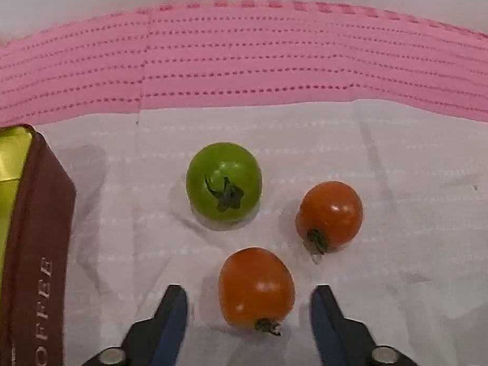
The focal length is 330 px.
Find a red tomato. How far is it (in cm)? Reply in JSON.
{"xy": [256, 293], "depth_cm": 12.4}
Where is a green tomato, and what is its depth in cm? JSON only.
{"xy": [224, 185], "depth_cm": 14.2}
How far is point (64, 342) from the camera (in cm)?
13.1
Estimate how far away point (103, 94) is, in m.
0.207
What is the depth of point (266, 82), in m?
0.219
